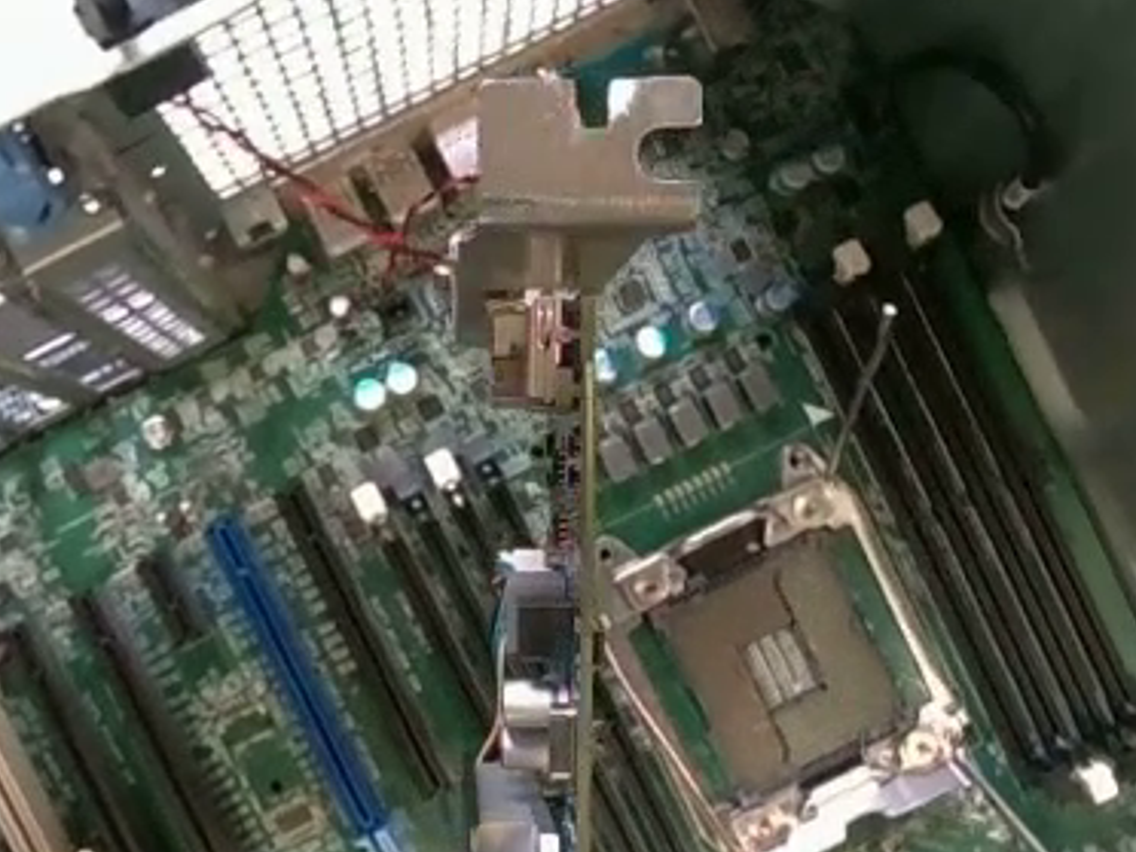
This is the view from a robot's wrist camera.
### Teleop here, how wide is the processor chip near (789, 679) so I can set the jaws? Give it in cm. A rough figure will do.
Roughly 5cm

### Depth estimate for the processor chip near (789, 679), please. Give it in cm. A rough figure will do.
Roughly 32cm

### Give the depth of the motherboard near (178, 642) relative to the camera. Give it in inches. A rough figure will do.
Roughly 12in

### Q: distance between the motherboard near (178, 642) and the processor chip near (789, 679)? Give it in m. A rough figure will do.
Roughly 0.16m

